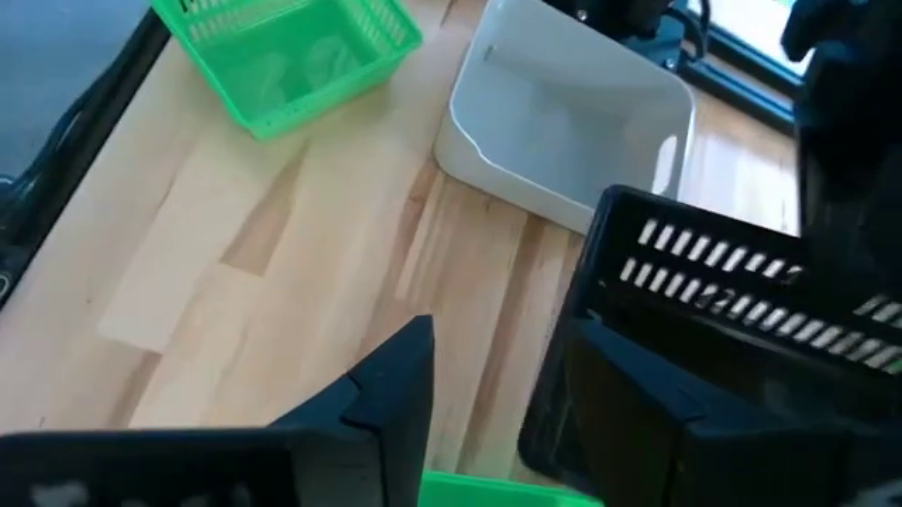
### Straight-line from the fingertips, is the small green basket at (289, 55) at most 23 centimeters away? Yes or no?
No

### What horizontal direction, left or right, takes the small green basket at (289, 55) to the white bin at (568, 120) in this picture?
Right

